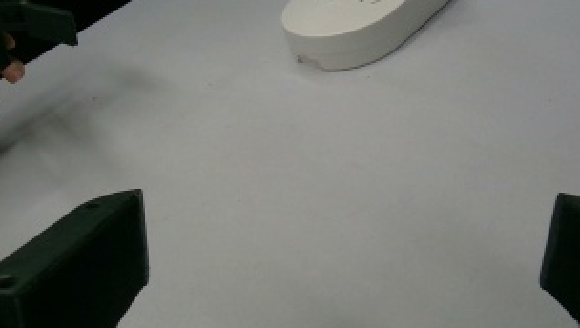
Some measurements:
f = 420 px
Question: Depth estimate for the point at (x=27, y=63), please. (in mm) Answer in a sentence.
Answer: From where the picture was taken, the point at (x=27, y=63) is about 528 millimeters away.

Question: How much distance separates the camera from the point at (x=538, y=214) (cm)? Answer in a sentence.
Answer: The depth of the point at (x=538, y=214) is 18.2 centimeters.

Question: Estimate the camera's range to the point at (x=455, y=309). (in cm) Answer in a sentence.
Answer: The point at (x=455, y=309) lies at roughly 16.6 centimeters from the camera.

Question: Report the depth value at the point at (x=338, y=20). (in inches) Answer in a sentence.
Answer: From the lens, the point at (x=338, y=20) is about 11.6 inches away.

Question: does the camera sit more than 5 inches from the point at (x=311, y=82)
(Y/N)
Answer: Y

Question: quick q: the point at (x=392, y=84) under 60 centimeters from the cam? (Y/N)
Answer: Y

